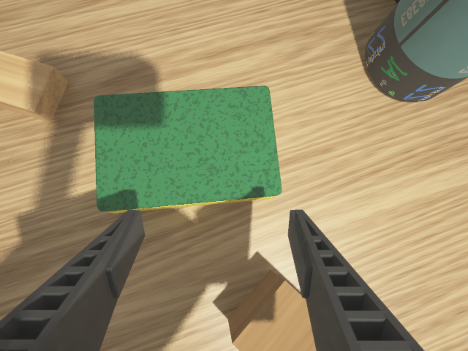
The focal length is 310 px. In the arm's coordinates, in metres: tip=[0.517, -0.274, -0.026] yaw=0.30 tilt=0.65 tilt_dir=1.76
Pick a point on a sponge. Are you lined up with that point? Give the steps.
Sponge: pixel (184, 148)
Spot straight below the gripper: (214, 224)
Offset right in the image ≈ -0.019 m
Offset up in the image ≈ 0.044 m
Image right, in the arm's axes = (cos(yaw), sin(yaw)) = (cos(0.30), sin(0.30)) = (0.955, 0.296)
Image up, in the arm's axes = (-sin(yaw), cos(yaw)) = (-0.296, 0.955)
Move = offset right × image right + offset up × image up = -0.019 × (0.955, 0.296) + 0.044 × (-0.296, 0.955) = (-0.031, 0.036) m
New position = tip + move = (0.517, -0.274) + (-0.031, 0.036) = (0.486, -0.238) m
Distance to move = √((-0.031)² + 0.036²) = 0.048 m
Lined up (within 0.02 m)? 0.048 ≥ 0.02, so no
